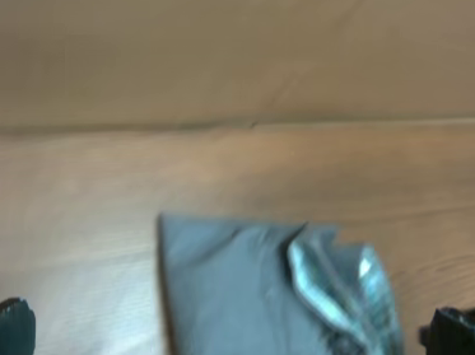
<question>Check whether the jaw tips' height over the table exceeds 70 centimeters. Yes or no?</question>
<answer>no</answer>
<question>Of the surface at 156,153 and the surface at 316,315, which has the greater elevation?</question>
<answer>the surface at 316,315</answer>
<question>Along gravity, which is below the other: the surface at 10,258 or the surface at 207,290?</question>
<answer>the surface at 10,258</answer>
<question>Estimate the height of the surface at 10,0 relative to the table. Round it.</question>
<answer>21 centimeters</answer>
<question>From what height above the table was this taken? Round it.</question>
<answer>49 centimeters</answer>
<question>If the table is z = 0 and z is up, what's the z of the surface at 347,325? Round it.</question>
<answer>7 centimeters</answer>
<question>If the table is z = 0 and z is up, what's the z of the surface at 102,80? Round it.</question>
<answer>11 centimeters</answer>
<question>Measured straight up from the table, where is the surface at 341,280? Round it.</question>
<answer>7 centimeters</answer>
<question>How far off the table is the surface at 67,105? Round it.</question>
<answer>6 centimeters</answer>
